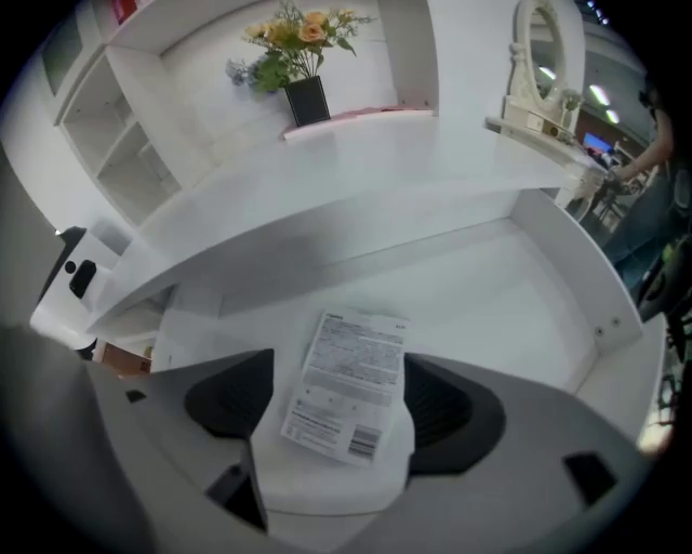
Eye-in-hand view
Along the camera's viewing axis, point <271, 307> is 0.211 m out.
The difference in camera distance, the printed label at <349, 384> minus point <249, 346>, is -0.045 m.
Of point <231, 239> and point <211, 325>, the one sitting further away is point <211, 325>.
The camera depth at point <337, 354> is 0.164 m.
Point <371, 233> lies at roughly 0.181 m from the camera.
